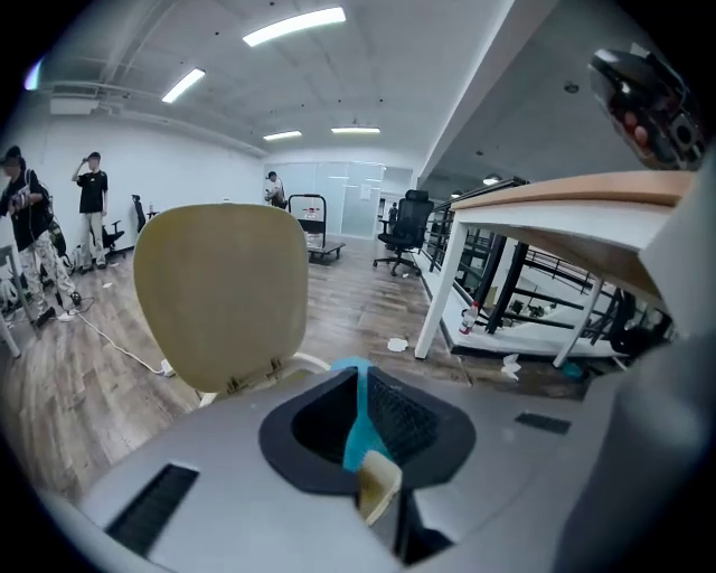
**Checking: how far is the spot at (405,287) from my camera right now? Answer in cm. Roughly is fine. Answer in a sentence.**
The spot at (405,287) appears at a camera distance of 177 centimeters.

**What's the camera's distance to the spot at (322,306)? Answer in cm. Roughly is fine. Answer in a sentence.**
In this image, the depth of the spot at (322,306) is roughly 123 centimeters.

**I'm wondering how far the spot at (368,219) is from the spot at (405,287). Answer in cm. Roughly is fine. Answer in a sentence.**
The spot at (405,287) and the spot at (368,219) are 375 centimeters apart.

